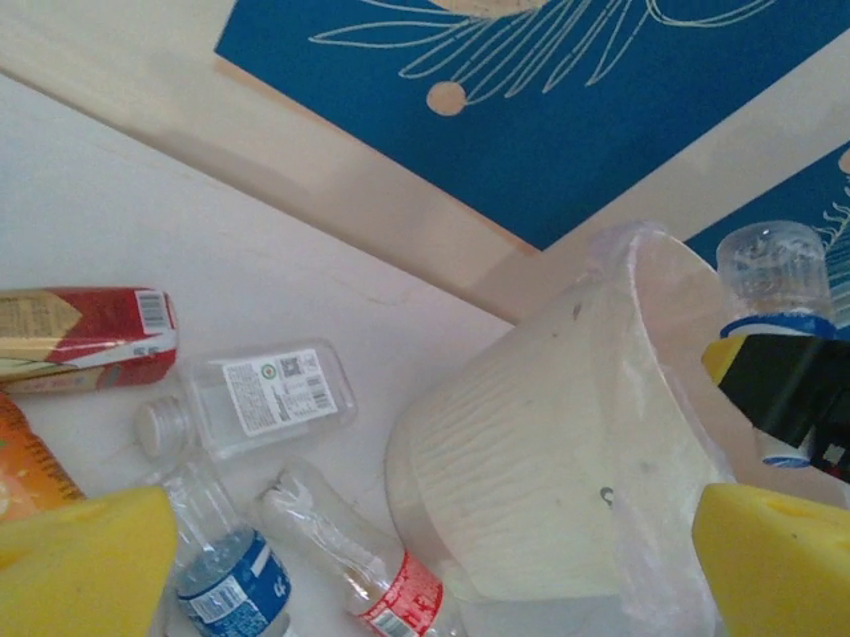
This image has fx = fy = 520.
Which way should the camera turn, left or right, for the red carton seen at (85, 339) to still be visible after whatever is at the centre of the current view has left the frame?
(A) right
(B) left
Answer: B
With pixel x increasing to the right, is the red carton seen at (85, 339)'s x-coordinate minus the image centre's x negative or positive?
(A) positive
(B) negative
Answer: B
